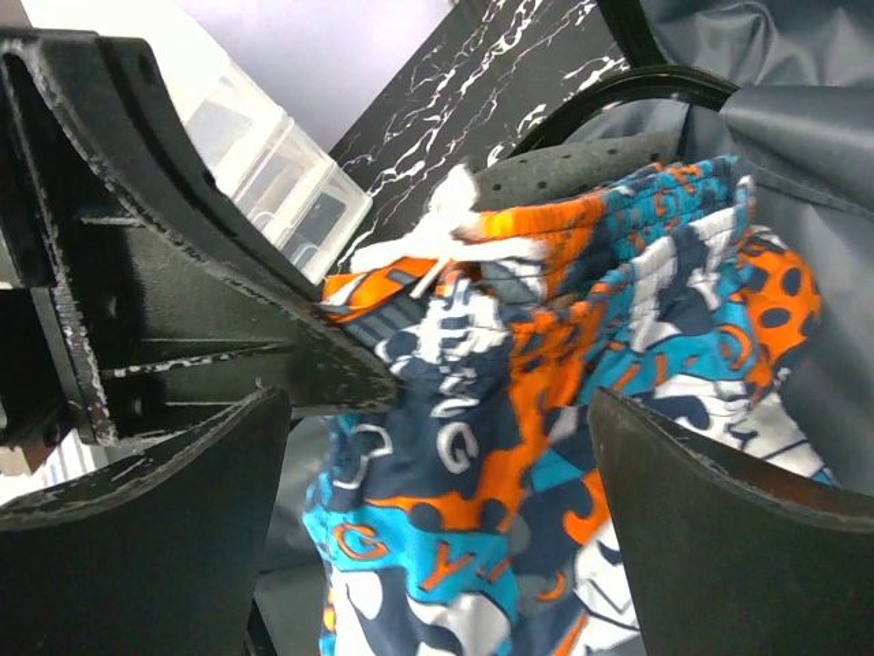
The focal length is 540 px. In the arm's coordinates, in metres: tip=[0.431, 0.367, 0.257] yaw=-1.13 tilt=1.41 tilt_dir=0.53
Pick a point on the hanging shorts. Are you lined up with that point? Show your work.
Hanging shorts: at (505, 466)
Where the gripper would land, going straight down: (451, 414)
Error right in the picture ≈ 0.002 m
Error up in the picture ≈ -0.007 m
Picture right, in the arm's axes = (cos(yaw), sin(yaw)) = (cos(-1.13), sin(-1.13)) = (0.427, -0.904)
Picture up, in the arm's axes = (-sin(yaw), cos(yaw)) = (0.904, 0.427)
Move = error right * picture right + error up * picture up = 0.002 * (0.427, -0.904) + (-0.007) * (0.904, 0.427) = (-0.005, -0.005) m
New position = tip + move = (0.431, 0.367) + (-0.005, -0.005) = (0.426, 0.362) m
Length of the move = sqrt((-0.005)^2 + (-0.005)^2) = 0.007 m
Lined up (within 0.02 m)? 0.007 < 0.02, so yes
